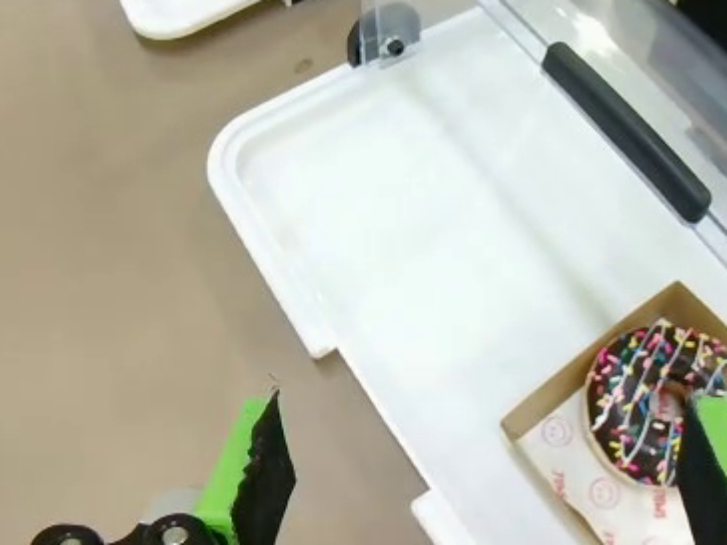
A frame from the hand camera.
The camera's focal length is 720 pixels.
the spot at (206, 188) camera distance: 50 cm
the spot at (556, 432)/the spot at (406, 172) closer to camera: the spot at (556, 432)
distance the spot at (220, 32) to the spot at (556, 432): 40 cm
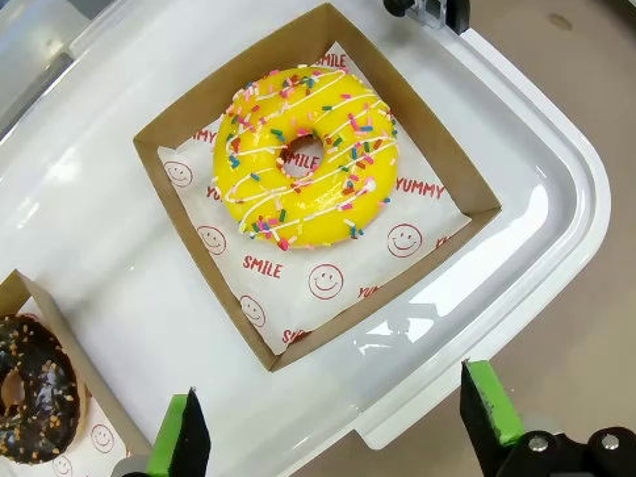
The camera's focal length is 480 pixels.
the open paper box at (326, 287) camera distance: 24 cm
the spot at (170, 166)/the spot at (555, 327) closer to camera: the spot at (555, 327)
distance the open paper box at (326, 287) to the spot at (227, 389): 8 cm
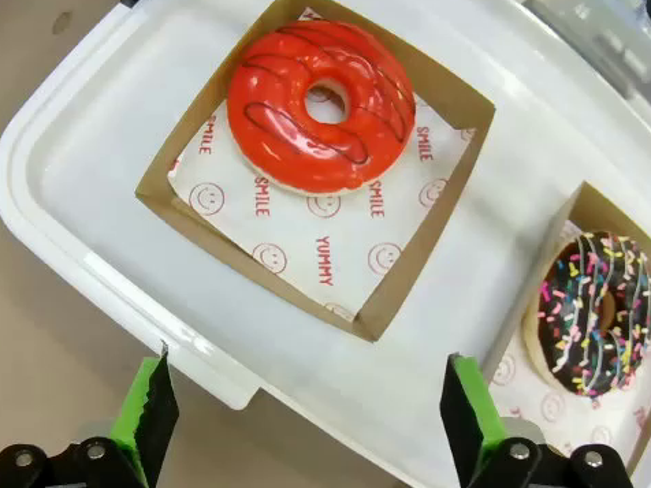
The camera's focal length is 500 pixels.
the spot at (205, 3) camera distance: 26 cm
the liner at (326, 234)/the spot at (171, 358) closer to camera: the spot at (171, 358)
distance the spot at (174, 15) to the liner at (326, 234): 15 cm
